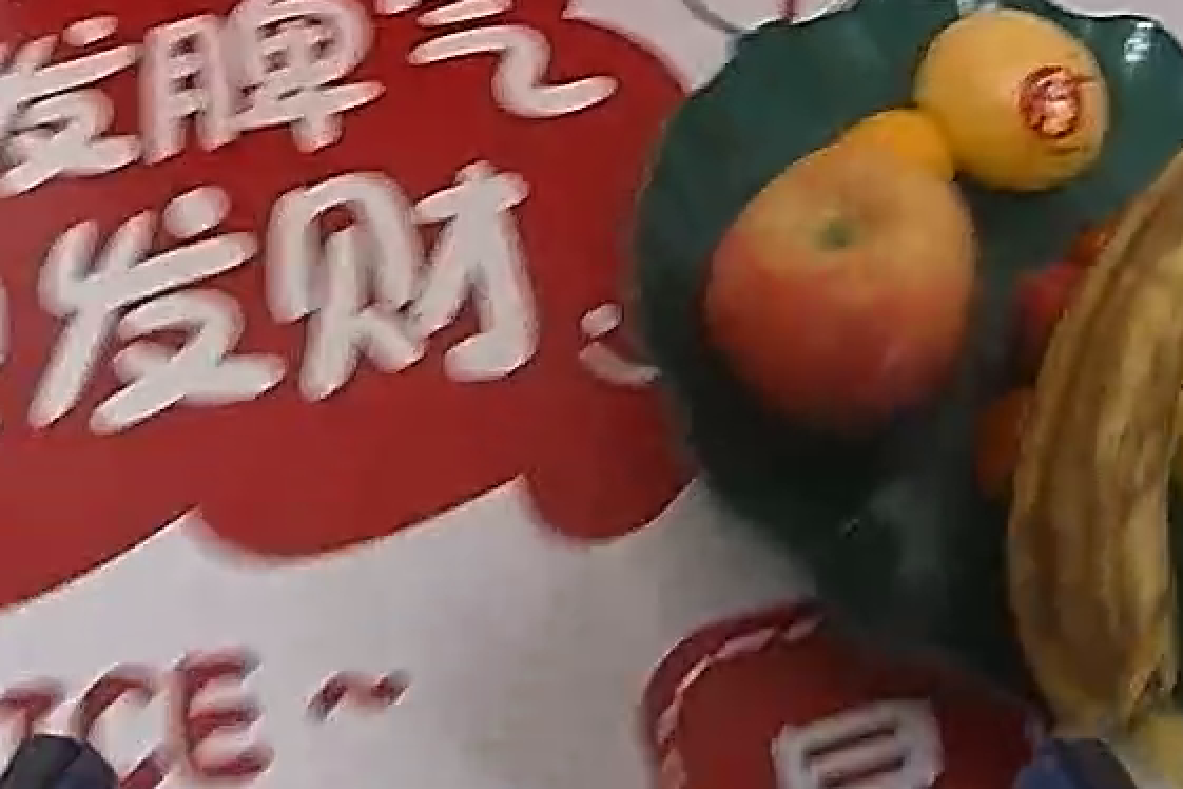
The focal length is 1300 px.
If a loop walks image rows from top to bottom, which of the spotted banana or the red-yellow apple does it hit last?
the spotted banana
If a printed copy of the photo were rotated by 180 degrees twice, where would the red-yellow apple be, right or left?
right
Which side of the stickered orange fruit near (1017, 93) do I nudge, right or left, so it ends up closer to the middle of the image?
right
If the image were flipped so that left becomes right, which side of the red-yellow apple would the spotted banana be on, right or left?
left
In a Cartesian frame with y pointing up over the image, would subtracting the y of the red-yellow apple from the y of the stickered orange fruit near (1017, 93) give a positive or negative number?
positive
